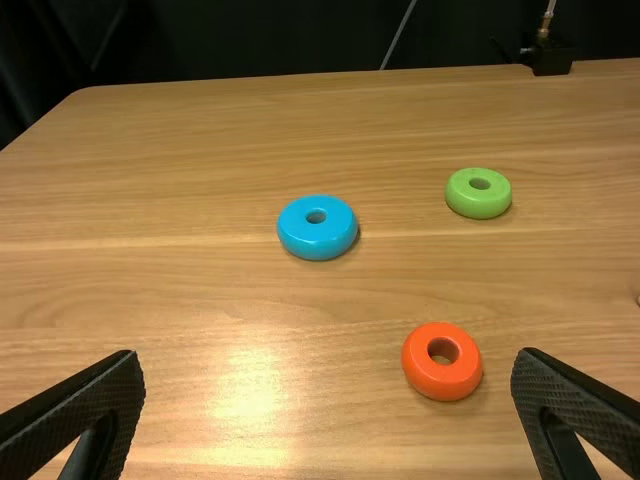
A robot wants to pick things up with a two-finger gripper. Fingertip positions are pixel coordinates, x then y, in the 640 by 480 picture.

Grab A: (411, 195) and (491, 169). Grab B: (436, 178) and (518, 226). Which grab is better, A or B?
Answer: B

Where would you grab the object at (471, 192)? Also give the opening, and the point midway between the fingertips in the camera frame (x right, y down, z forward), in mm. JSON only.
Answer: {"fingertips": [[433, 190], [523, 208]], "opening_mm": 73, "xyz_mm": [129, -32, 327]}

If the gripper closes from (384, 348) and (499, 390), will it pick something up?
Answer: Yes

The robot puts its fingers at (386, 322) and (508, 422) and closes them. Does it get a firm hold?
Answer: Yes

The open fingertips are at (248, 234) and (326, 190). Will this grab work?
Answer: No

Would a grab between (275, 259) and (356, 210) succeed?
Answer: Yes

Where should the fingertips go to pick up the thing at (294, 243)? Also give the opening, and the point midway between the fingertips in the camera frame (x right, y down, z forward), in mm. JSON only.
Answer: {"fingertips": [[265, 238], [370, 228]], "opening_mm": 83, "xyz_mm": [-4, -4, 308]}

